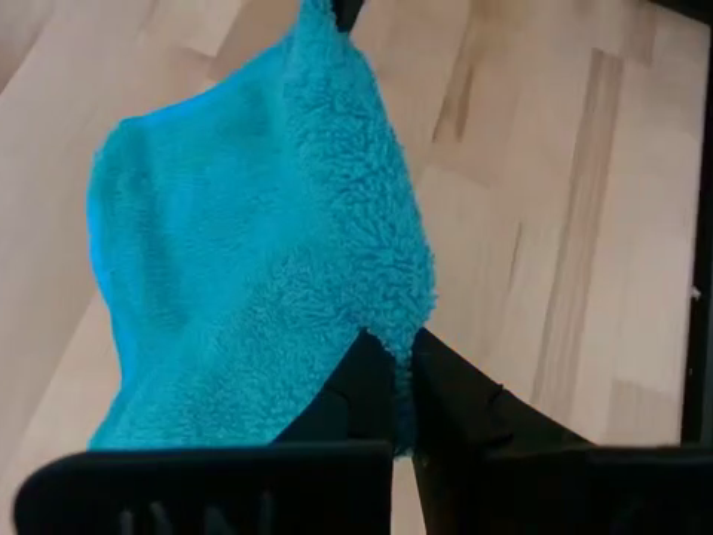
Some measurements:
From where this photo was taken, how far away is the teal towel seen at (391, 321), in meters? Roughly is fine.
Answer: That's 0.10 m.
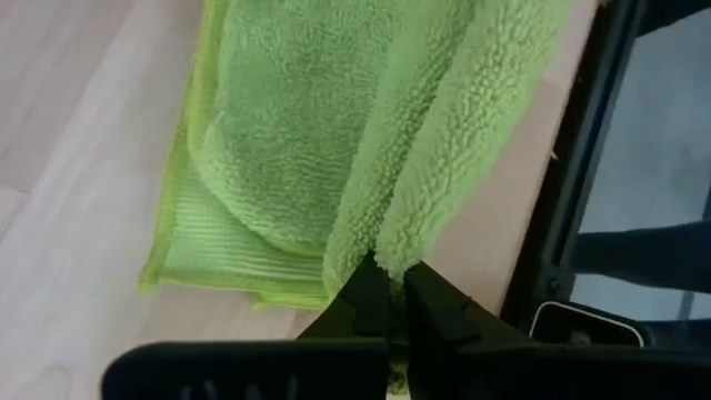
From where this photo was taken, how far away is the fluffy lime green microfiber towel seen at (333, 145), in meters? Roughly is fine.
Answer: That's 0.14 m.
